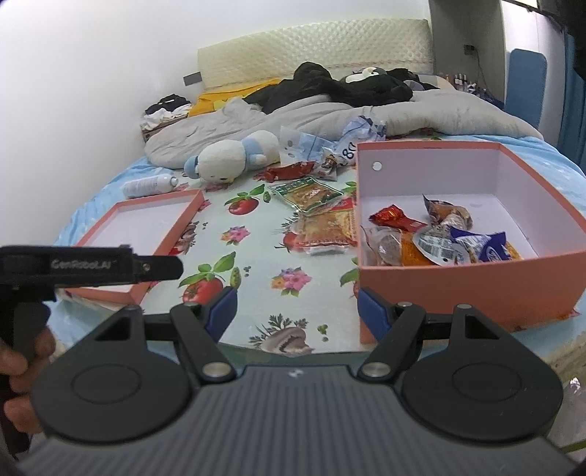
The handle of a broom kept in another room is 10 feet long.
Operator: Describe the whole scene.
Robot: A table covered with a flowered cloth holds several packets, a large open box with more packets inside, and a shallower open box on the other side. Behind it is a bed or similar surface piled with fabric and clothes, against a pale wall. Two black gripper jaws fill the front of the view, and part of a hand shows at the left edge.
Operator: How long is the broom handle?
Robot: 10 feet
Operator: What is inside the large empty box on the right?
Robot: It isn't empty; it holds several packets.
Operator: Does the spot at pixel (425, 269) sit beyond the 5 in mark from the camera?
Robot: yes
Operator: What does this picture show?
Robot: A black gripper is held in front of a table with a patterned cloth, where packets lie on the cloth and in an open box.
